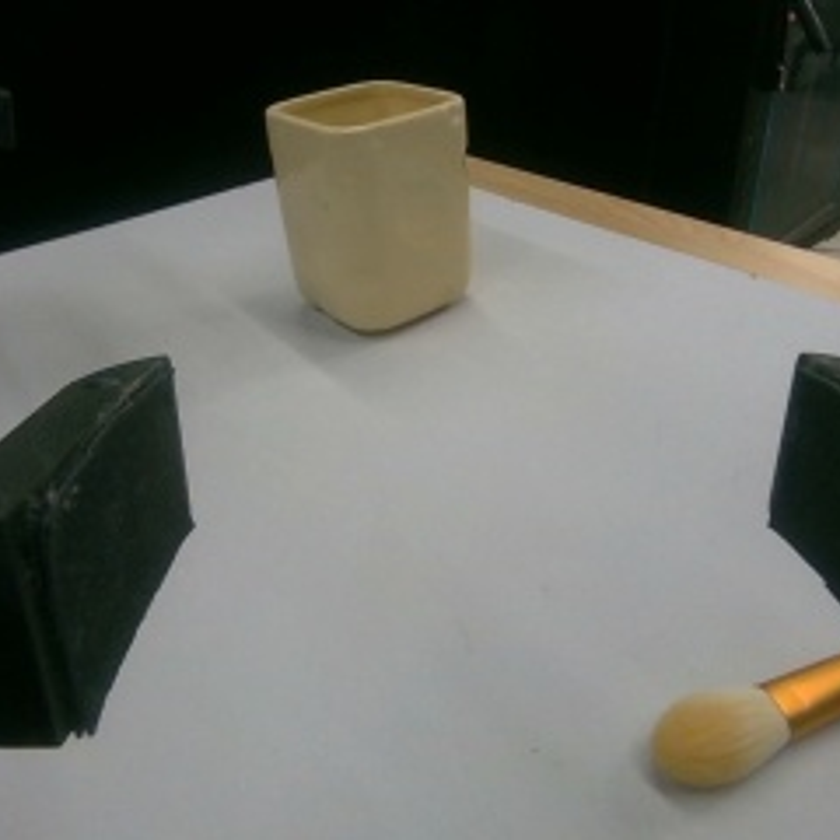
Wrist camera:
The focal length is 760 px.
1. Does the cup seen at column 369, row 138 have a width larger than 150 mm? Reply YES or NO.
NO
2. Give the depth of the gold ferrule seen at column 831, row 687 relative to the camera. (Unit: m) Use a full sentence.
From the viewpoint of this photo, the gold ferrule seen at column 831, row 687 is 0.206 m away.
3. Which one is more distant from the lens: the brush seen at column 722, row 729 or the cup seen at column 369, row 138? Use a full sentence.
For the brush seen at column 722, row 729 versus the cup seen at column 369, row 138, the deeper object is the cup.
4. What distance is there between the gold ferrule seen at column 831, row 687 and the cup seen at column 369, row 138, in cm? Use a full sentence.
In the real scene, the gold ferrule seen at column 831, row 687 and the cup seen at column 369, row 138 are separated by 28.2 cm, point to point.
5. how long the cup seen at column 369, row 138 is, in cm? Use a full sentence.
The physical length of the cup seen at column 369, row 138 comes to roughly 14.2 cm.
